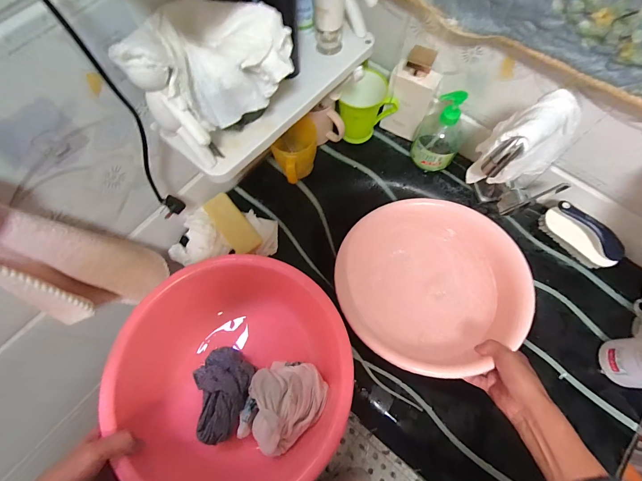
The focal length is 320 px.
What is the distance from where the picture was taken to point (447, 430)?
49.5cm

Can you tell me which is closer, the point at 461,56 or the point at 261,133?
the point at 261,133

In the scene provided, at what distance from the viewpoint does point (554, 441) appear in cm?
37.9

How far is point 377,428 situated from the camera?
1.707 ft

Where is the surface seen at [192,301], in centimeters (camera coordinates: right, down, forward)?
(-19.2, 9.1, 48.1)

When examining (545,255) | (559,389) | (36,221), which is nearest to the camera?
(36,221)

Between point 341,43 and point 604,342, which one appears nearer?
point 341,43

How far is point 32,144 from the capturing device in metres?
0.341

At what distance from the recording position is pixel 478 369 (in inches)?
18.78

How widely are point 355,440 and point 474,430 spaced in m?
0.818

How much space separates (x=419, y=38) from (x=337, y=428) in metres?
0.602

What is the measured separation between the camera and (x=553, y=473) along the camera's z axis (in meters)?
0.370

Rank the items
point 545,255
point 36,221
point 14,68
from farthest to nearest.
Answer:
point 545,255 → point 36,221 → point 14,68

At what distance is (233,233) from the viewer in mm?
590

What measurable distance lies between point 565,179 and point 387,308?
38.8cm

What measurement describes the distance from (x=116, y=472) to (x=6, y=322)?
0.859 ft

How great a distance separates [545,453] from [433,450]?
0.159 metres

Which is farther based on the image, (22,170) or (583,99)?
(583,99)

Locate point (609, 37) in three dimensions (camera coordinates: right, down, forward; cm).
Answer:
(31.6, -22.2, 35.3)

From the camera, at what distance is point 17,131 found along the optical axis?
322mm

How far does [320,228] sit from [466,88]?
1.184 ft

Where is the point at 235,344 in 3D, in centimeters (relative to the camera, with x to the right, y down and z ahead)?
(-13.7, 16.7, 51.7)

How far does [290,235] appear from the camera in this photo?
0.618 metres
